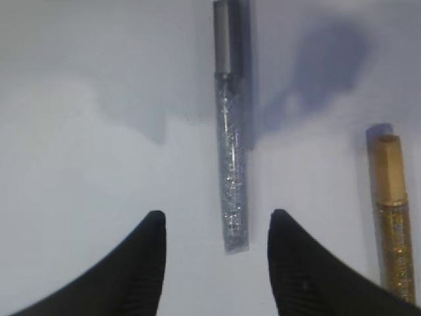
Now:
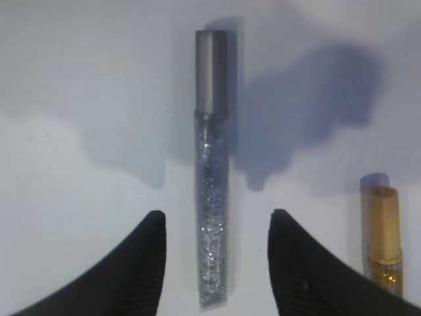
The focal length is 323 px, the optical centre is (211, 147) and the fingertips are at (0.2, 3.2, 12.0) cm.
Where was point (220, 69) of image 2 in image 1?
[235, 34]
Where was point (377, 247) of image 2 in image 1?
[383, 191]
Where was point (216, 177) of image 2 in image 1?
[235, 130]
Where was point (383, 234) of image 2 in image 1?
[388, 178]
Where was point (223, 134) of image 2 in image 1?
[239, 91]
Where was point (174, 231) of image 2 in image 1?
[200, 181]
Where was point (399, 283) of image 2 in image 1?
[406, 224]
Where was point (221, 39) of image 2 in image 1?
[235, 9]
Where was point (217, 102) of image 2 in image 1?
[234, 63]
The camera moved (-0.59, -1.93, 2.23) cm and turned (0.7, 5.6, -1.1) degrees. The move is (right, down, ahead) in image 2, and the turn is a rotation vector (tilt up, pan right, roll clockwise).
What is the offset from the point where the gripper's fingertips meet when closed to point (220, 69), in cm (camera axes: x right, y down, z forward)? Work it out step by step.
In image 1: (235, 34)
Lens distortion: small
Without the rotation = (235, 34) rotated by (-0.7, -5.6, 1.1) degrees = (205, 39)
Shift in y = 39 - 69 = -30 px
Pixels from centre = 39 - 147 = -108 px
Depth = (focal length × move down - pixels from centre × move ahead) / shift = (323 × (-1.93) - (-108) × 2.23) / (-30) = (-623.39 - (-240.84)) / (-30) = -382.55 / (-30) = 12.8 cm
Right of the camera = (x - centre x) × depth / focal length = (220 - 211) × 12.8 / 323 = 0.4 cm
Down from the camera = (y - centre y) × depth / focal length = (69 - 147) × 12.8 / 323 = -3.1 cm
From the fingertips = (right, down, depth) - fingertips = (0.4, -3.1, 12.8) - (0.2, 3.2, 12.0) = (0.2, -6.3, 0.8) cm
Would closing now pinch that exact spot? no
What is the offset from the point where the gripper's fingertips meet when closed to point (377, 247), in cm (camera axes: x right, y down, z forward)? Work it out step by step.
In image 1: (383, 191)
Lens distortion: small
Without the rotation = (383, 191) rotated by (-0.7, -5.6, 1.1) degrees = (344, 196)
Shift in y = 196 - 247 = -51 px
Pixels from centre = 196 - 147 = 49 px
Depth = (focal length × move down - pixels from centre × move ahead) / shift = (323 × (-1.93) - 49 × 2.23) / (-51) = (-623.39 - 109.27) / (-51) = -732.66 / (-51) = 14.4 cm
Right of the camera = (x - centre x) × depth / focal length = (377 - 211) × 14.4 / 323 = 7.4 cm
Down from the camera = (y - centre y) × depth / focal length = (247 - 147) × 14.4 / 323 = 4.5 cm
From the fingertips = (right, down, depth) - fingertips = (7.4, 4.5, 14.4) - (0.2, 3.2, 12.0) = (7.2, 1.3, 2.4) cm
Would closing now pinch that exact spot? no
